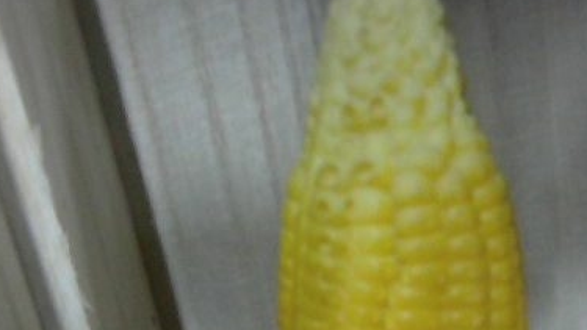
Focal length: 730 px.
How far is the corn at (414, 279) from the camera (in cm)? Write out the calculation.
Actual size ≈ 4.0 cm
Edge pixels: (281, 292), (519, 269)
Size in the image = √((519 − 281)² + (292 − 269)²) = 239 px
Distance from the camera = focal length × actual size ÷ size in the image = 730 × 4.0 ÷ 239 = 12.2 cm
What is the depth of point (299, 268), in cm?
11.9
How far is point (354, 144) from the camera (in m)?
0.111
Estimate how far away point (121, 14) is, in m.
0.155
